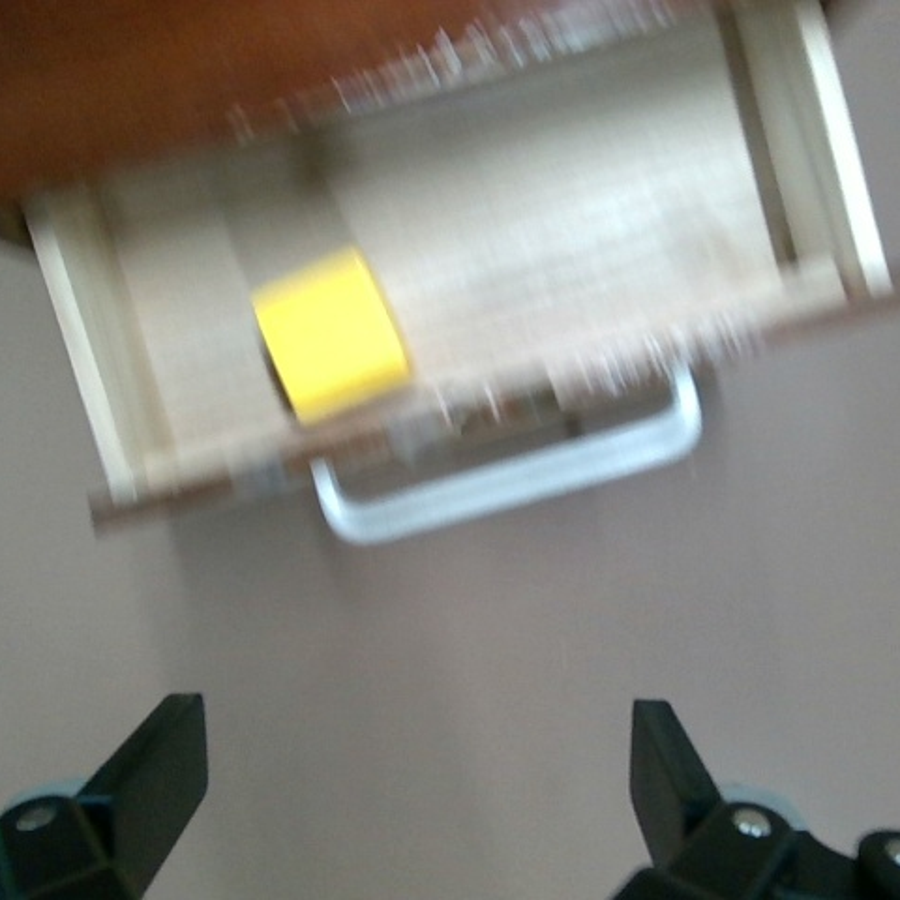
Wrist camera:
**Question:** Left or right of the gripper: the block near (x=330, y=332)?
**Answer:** left

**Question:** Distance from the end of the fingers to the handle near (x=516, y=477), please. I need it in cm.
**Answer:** 22.9

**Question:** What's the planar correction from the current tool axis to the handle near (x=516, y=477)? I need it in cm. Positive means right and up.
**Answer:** (3.6, 2.1)

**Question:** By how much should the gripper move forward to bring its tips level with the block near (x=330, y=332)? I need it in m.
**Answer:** 0.139

